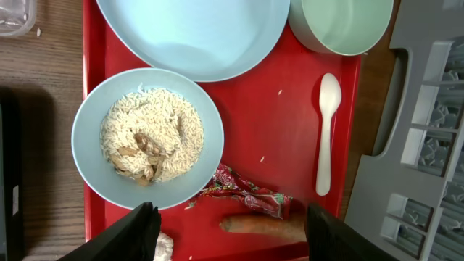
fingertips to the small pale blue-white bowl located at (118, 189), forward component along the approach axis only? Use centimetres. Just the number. 9.0
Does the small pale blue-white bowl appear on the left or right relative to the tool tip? left
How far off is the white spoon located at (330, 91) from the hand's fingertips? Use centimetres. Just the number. 24.7
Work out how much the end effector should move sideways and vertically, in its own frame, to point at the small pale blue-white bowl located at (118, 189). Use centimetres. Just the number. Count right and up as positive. [-9.9, -6.4]
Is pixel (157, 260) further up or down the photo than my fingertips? Down
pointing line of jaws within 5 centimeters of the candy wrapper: No
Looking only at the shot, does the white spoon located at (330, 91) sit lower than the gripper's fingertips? No
